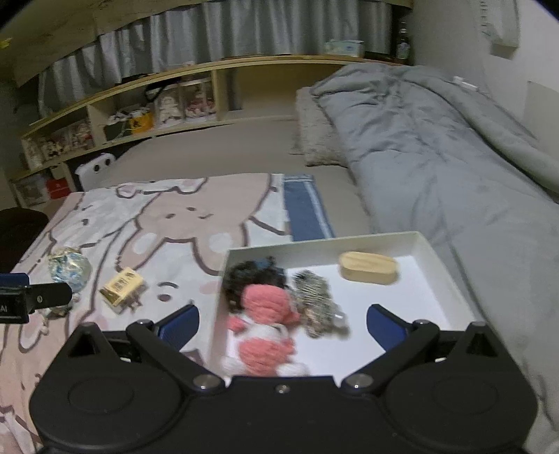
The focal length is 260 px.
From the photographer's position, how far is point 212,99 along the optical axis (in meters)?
1.053

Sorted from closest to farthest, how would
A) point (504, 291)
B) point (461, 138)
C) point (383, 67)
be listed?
point (504, 291) → point (461, 138) → point (383, 67)

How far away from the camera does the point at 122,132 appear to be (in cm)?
109.1

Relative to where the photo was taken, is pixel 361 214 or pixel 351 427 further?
pixel 361 214

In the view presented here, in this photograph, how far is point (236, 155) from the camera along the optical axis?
833mm

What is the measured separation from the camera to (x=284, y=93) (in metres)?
1.215

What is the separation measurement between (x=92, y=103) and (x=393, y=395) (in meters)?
1.537

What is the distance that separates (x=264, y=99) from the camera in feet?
4.056

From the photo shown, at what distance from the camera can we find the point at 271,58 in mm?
887

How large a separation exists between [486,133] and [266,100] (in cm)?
109.4

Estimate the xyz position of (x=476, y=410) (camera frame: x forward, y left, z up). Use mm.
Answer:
(36, -42, -37)

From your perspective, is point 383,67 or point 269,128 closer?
point 383,67

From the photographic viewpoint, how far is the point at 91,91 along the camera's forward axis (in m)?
1.110

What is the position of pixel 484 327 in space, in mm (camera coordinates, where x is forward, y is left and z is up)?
(70, -72, -31)

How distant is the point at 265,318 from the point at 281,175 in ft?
1.536

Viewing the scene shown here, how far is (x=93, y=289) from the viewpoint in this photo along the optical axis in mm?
382

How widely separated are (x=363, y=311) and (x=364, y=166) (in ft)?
1.226

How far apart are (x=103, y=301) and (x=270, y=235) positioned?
332 millimetres

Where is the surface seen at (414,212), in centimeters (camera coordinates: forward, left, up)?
(41.8, -22.9, 5.3)

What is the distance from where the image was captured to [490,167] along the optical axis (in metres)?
0.402

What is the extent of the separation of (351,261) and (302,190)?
271 mm

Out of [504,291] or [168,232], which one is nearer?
[504,291]

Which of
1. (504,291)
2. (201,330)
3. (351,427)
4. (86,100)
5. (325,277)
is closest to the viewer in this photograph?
(351,427)
